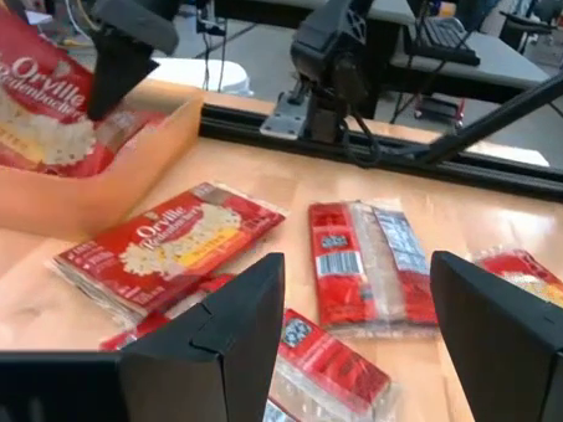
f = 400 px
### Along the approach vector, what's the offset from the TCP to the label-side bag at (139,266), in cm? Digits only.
17.2

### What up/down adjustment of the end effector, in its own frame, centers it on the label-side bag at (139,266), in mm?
down 94

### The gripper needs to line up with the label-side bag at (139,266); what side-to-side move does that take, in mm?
left 147

